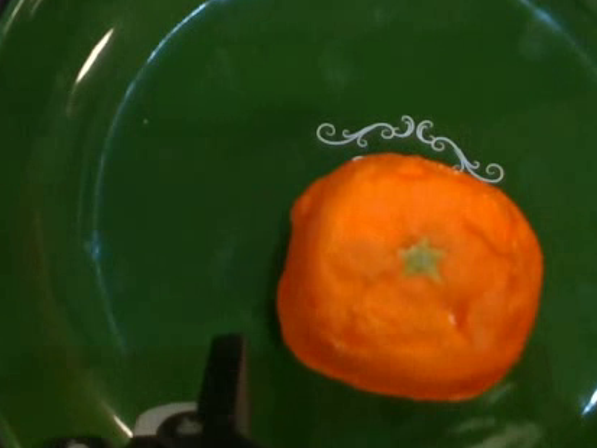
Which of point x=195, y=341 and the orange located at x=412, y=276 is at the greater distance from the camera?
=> point x=195, y=341
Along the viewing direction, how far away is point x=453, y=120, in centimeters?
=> 25.1 centimeters
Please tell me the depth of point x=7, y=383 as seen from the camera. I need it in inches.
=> 8.4 inches
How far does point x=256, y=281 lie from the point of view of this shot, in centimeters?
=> 24.0 centimeters
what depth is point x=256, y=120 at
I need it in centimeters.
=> 24.6 centimeters
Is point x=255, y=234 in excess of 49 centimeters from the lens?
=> no
